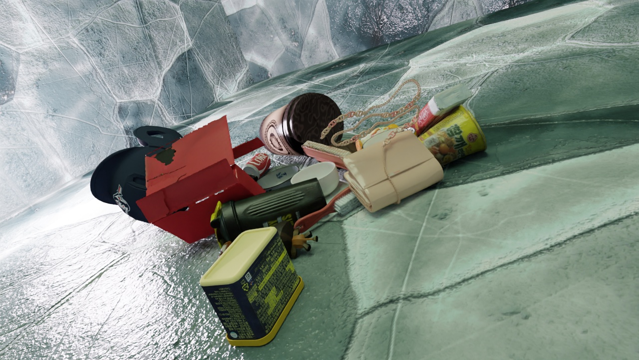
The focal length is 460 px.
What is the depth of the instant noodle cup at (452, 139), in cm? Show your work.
Edges: (434, 156), (478, 124)
True size parallel to the image plane ≈ 10.7 cm
Size in pixels = √((478 − 434)² + (156 − 124)²) = 54 px
Distance from the camera = focal length × true size ÷ size in pixels = 460 × 10.7 ÷ 54 = 91.1 cm
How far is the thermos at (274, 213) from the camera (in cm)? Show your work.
Edges: (211, 227), (322, 191)
True size parallel to the image plane ≈ 22.5 cm
Size in pixels = √((322 − 211)² + (227 − 191)²) = 117 px
Distance from the camera = focal length × true size ÷ size in pixels = 460 × 22.5 ÷ 117 = 88.5 cm
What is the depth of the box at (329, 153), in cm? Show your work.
Edges: (301, 147), (356, 150)
True size parallel to the image plane ≈ 12.3 cm
Size in pixels = √((356 − 301)² + (150 − 147)²) = 55 px
Distance from the camera = focal length × true size ÷ size in pixels = 460 × 12.3 ÷ 55 = 102.9 cm
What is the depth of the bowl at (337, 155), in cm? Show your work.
Edges: (311, 150), (357, 149)
True size parallel to the image plane ≈ 11.2 cm
Size in pixels = √((357 − 311)² + (150 − 149)²) = 46 px
Distance from the camera = focal length × true size ÷ size in pixels = 460 × 11.2 ÷ 46 = 112.0 cm
